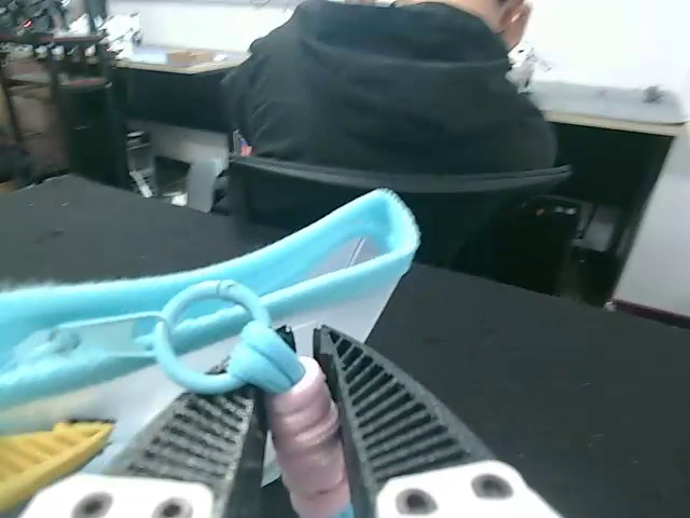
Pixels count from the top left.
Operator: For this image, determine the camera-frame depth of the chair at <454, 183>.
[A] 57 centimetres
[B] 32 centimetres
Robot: A
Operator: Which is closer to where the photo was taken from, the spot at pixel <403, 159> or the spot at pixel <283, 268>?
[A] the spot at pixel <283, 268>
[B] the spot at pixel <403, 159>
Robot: A
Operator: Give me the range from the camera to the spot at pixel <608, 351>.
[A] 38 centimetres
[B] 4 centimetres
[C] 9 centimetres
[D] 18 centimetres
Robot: A
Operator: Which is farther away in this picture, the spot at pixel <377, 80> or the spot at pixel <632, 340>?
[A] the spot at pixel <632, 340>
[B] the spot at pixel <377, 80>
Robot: B
